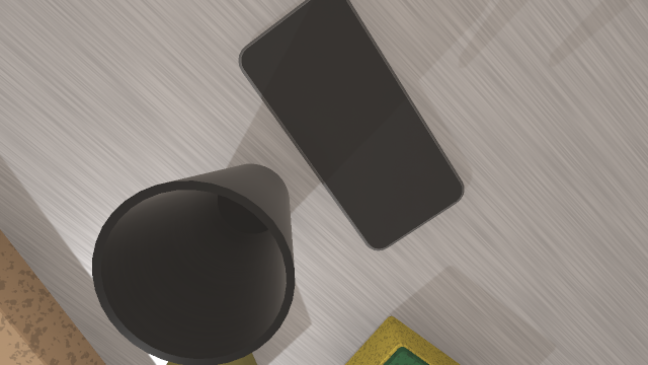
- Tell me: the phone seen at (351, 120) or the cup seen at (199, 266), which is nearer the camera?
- Of the cup seen at (199, 266) and the phone seen at (351, 120), the one nearer the lens is the cup.
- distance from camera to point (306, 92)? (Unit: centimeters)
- From the lens, point (306, 92) is about 19.2 cm away.
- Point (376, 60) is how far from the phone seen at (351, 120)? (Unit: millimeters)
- Measured in 3D, the distance from the phone seen at (351, 120) to point (376, 60) is 36 mm.
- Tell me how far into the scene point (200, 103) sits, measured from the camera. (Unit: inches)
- The estimated depth of point (200, 103) from the camera is 7.9 in.
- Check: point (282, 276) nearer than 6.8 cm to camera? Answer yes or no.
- No
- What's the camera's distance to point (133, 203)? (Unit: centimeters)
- From the lens, point (133, 203) is about 10.7 cm away.
